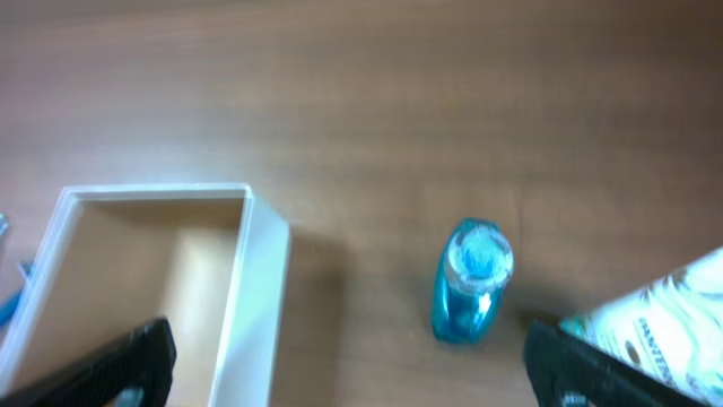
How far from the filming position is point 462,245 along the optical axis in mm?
186

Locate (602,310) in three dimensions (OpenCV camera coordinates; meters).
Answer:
(0.154, 0.068, 0.228)

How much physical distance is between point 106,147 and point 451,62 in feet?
1.50

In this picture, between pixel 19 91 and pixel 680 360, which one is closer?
pixel 680 360

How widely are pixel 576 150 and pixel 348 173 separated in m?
0.24

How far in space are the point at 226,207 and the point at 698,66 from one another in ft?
1.68

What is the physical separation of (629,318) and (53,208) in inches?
23.40

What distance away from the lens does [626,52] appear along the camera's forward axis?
40.9cm

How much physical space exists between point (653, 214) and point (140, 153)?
1.889 ft

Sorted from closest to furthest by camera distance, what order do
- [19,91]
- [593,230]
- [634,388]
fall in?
1. [634,388]
2. [593,230]
3. [19,91]

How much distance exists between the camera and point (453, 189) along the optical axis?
381 mm

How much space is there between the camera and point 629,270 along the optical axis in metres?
0.32

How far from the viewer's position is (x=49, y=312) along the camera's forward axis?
315mm

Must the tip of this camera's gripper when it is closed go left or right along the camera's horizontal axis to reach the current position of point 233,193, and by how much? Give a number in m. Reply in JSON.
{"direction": "left", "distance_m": 0.105}

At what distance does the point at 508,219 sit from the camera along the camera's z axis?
1.179ft

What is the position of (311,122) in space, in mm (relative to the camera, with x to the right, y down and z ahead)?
(-56, -96, 442)

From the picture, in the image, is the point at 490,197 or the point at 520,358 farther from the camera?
the point at 490,197

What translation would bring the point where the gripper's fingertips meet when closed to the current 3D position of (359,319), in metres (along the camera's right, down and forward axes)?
(0.002, 0.076, 0.252)

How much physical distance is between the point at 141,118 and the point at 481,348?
49.9 centimetres

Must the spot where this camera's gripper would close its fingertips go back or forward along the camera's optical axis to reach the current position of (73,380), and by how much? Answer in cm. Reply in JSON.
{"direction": "back", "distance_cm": 3.3}

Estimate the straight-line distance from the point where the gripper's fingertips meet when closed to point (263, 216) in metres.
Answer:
0.25

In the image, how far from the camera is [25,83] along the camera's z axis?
0.56 m

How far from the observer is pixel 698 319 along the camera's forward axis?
0.16 meters

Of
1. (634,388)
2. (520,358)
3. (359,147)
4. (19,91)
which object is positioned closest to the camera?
(634,388)

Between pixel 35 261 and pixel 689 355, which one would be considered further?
pixel 35 261

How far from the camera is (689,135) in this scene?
0.36m

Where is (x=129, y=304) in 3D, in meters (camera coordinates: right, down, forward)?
(-0.246, 0.110, 0.391)
